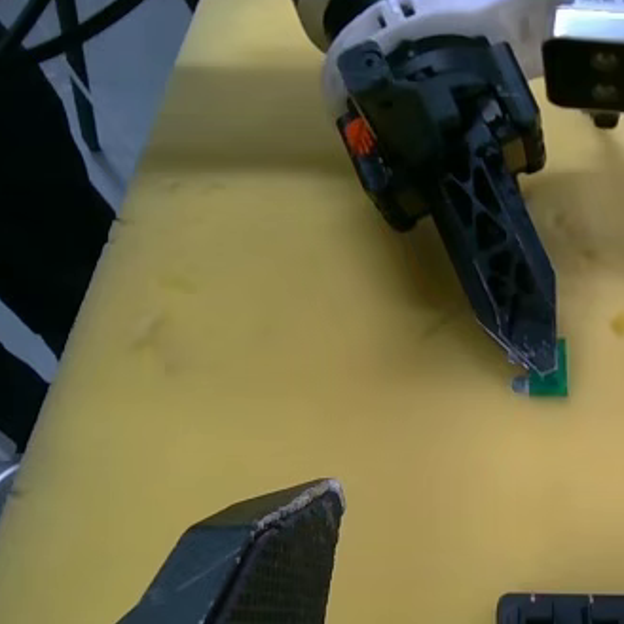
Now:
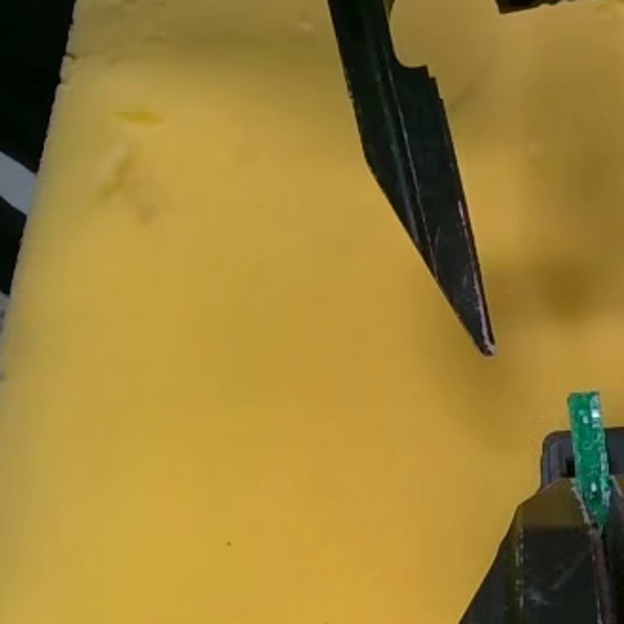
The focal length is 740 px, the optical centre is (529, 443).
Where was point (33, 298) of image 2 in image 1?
[56, 427]
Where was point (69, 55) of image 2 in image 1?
[118, 220]
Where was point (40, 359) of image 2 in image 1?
[59, 482]
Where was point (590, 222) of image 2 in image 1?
[546, 424]
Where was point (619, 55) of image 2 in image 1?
[577, 295]
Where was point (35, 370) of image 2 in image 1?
[53, 491]
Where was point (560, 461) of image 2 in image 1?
[515, 618]
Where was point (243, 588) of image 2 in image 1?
out of view
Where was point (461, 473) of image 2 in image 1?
[429, 619]
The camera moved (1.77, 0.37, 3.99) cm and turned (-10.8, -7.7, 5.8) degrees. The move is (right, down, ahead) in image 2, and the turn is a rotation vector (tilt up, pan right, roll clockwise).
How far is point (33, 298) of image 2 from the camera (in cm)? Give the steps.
Same point in image 1: (56, 427)
Lens distortion: too large to triangulate
Depth ≈ 18.8 cm
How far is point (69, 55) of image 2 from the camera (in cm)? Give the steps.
Same point in image 1: (118, 220)
Lens distortion: too large to triangulate
Depth ≈ 21.9 cm
